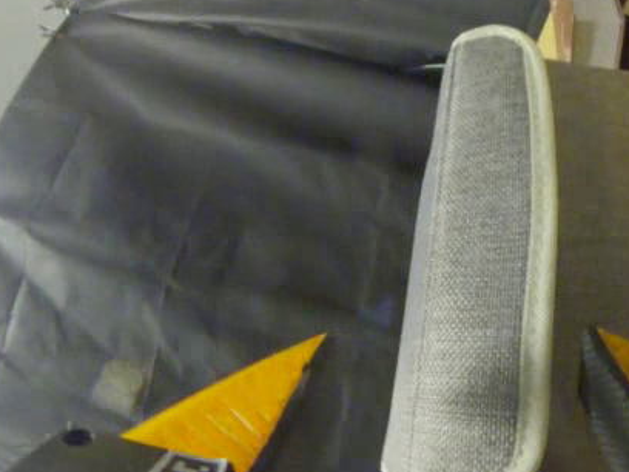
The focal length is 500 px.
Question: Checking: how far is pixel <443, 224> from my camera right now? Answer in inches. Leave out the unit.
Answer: 6.8

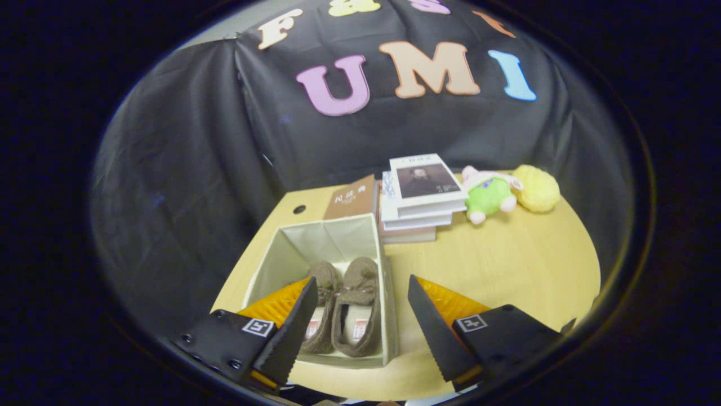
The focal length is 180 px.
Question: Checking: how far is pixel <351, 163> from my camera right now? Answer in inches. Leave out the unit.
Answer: 34.2

